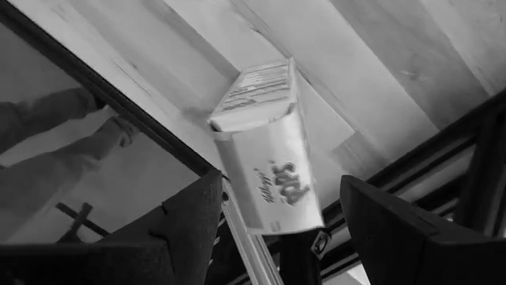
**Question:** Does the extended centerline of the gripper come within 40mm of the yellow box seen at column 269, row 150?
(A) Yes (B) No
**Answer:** (A) Yes

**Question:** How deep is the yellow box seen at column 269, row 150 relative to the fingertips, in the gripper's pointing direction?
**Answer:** 9mm.

